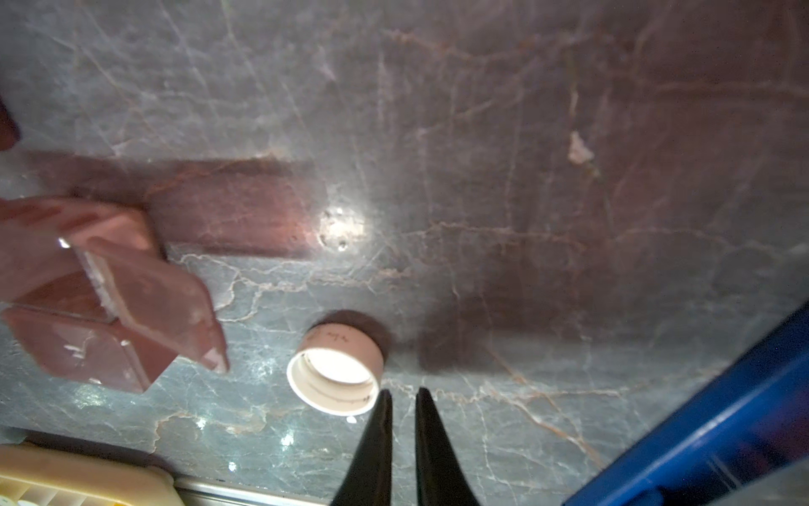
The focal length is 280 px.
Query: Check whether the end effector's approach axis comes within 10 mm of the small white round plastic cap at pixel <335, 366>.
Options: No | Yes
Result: No
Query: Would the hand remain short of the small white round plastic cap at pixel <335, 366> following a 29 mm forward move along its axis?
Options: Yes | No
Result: No
